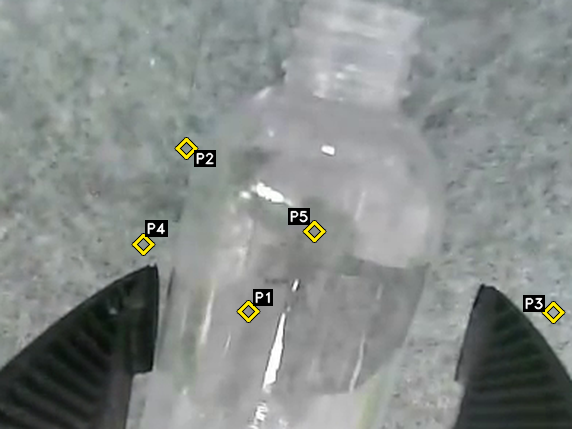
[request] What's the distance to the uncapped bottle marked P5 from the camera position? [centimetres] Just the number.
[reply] 12.4
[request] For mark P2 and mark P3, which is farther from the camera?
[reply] mark P3
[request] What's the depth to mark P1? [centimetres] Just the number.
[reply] 12.7
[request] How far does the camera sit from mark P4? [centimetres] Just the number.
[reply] 13.1
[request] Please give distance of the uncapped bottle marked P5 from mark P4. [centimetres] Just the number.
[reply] 3.5
